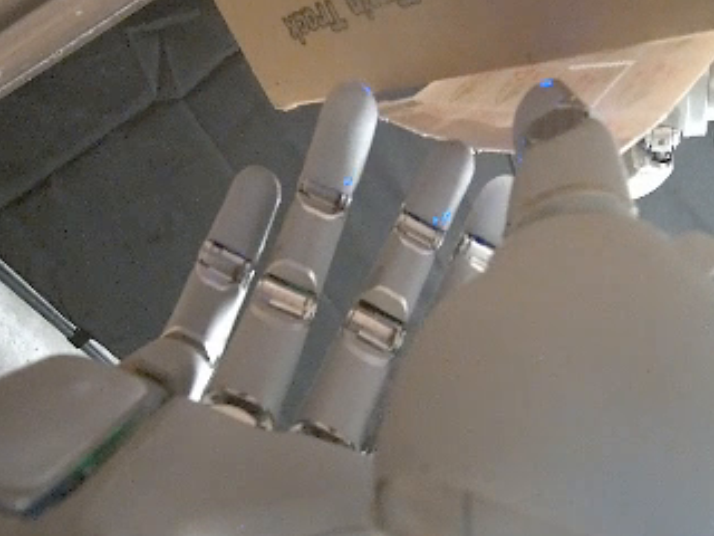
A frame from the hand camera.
Q: The point at column 690, row 25 or the point at column 230, row 59: which one is farther away from the camera?
A: The point at column 230, row 59
Q: How much distance separates the camera from the point at column 88, row 106?
A: ~26.6 in
Q: Range to the point at column 68, row 271?
A: ~30.8 in
Q: Pick the farther one: the point at column 266, row 21 or the point at column 39, row 177.
A: The point at column 39, row 177
